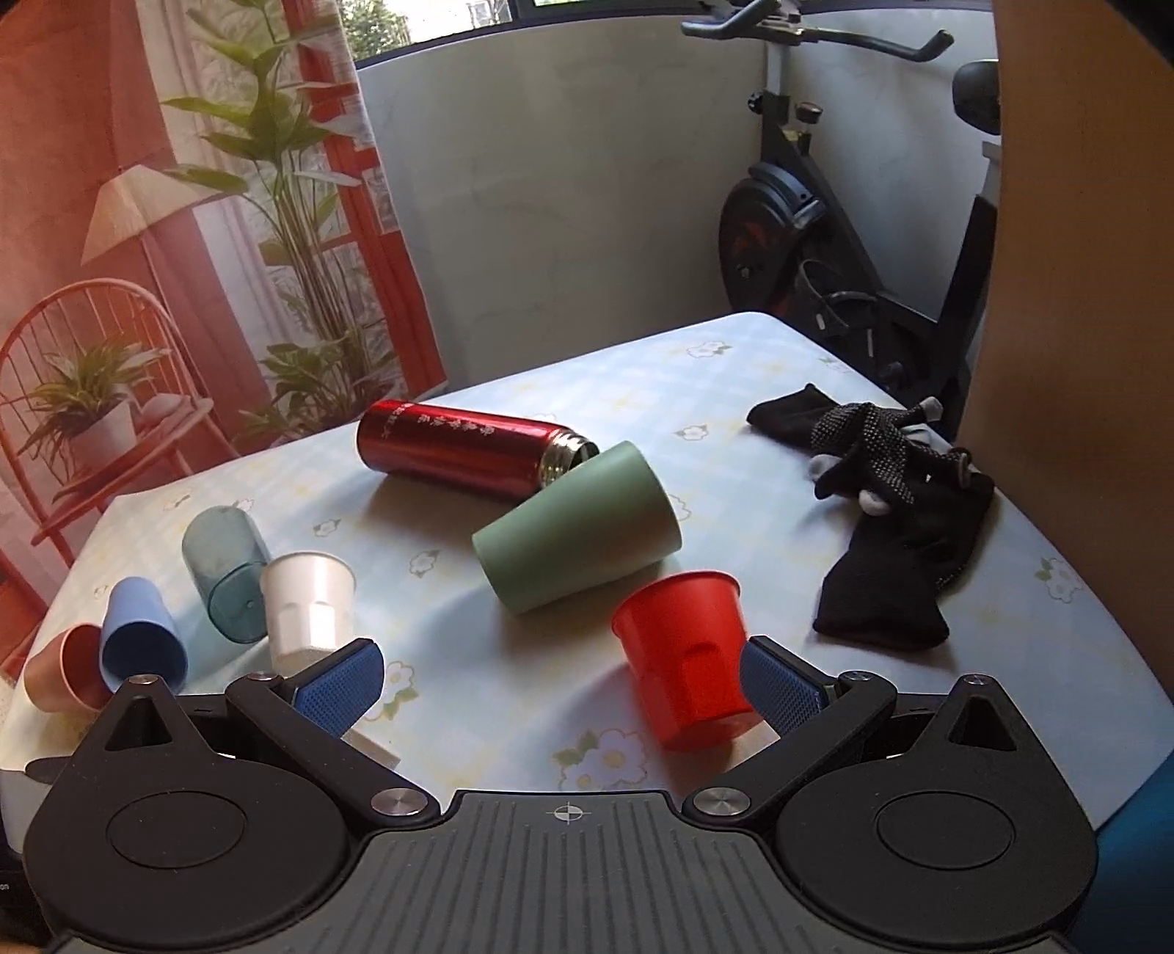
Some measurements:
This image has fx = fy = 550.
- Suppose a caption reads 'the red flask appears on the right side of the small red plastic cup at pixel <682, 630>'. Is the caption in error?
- Yes.
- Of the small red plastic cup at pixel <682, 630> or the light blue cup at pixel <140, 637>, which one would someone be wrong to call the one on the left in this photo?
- The small red plastic cup.
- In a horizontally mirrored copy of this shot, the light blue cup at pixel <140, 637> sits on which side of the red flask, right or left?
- Right.
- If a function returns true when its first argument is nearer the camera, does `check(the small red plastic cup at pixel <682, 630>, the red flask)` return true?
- Yes.
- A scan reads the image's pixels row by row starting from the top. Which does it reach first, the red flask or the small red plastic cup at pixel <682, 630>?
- The red flask.
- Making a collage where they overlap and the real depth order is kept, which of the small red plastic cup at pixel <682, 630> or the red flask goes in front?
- The small red plastic cup.
